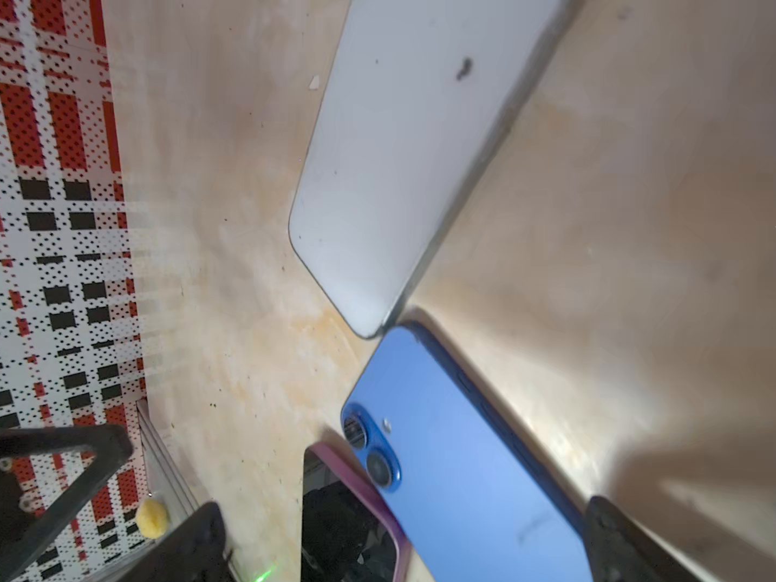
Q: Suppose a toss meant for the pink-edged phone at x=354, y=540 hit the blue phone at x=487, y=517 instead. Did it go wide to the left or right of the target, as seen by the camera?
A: right
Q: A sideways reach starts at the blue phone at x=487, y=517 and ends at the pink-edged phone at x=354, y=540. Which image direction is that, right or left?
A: left
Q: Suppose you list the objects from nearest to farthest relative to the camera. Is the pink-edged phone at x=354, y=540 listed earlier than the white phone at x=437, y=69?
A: no
